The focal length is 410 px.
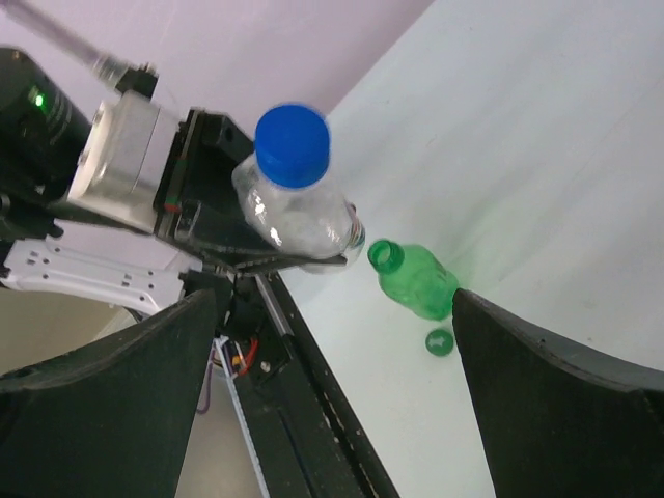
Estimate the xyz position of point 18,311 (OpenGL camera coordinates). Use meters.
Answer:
(-0.640, -0.121, -0.805)

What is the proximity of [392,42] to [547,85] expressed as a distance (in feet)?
1.259

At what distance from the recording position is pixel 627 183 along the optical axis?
0.417 m

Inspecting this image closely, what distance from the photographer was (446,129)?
23.21 inches

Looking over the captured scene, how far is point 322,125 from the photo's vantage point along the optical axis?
160 mm

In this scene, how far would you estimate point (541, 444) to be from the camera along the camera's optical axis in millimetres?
84

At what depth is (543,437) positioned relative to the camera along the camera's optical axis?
0.084 metres

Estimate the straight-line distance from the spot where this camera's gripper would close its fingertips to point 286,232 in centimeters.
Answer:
5.9

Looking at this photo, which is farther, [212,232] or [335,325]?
[335,325]

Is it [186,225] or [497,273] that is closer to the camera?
[186,225]

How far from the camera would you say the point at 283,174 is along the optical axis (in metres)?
0.157

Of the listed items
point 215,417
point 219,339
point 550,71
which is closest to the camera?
point 550,71

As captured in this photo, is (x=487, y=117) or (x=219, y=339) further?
(x=219, y=339)

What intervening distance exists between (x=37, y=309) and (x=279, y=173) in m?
0.908

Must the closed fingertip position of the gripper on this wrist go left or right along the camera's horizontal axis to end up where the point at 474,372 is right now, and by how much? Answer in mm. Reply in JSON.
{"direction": "right", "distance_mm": 44}

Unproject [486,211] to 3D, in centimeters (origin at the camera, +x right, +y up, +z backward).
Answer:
(18.4, 5.0, -49.9)

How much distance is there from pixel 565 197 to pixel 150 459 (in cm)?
47.4

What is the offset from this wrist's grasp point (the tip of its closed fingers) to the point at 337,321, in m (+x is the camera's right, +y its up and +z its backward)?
(0.003, -0.080, -0.416)

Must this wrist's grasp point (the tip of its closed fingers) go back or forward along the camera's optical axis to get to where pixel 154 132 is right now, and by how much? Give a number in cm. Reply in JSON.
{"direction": "forward", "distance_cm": 3.3}

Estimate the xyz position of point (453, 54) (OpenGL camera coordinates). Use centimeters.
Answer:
(18.7, 31.5, -64.3)

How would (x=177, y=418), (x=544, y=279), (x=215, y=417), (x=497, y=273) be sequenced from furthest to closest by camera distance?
(x=215, y=417) > (x=497, y=273) > (x=544, y=279) > (x=177, y=418)

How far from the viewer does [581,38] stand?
0.517 metres

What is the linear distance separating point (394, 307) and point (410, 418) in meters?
0.134

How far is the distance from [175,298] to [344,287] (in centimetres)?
22.8

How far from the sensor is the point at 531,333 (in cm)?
9.9

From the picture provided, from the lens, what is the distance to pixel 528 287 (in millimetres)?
432

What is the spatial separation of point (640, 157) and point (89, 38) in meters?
0.735
